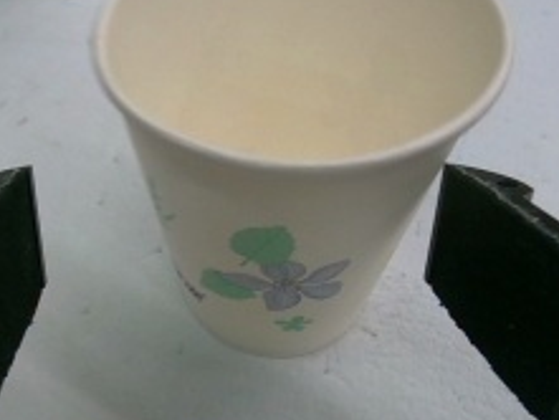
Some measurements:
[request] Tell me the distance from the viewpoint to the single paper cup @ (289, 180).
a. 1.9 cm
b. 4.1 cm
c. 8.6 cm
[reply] c. 8.6 cm
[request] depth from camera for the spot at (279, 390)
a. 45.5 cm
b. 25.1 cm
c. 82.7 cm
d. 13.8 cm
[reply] d. 13.8 cm
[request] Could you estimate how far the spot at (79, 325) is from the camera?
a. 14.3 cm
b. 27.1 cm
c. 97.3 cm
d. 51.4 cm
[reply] a. 14.3 cm
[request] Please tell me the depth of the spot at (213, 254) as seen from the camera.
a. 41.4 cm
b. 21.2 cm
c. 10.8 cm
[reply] c. 10.8 cm
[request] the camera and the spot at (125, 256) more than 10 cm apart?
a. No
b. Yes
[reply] b. Yes
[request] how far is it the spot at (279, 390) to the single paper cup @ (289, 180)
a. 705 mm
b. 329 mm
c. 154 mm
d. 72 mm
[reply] d. 72 mm
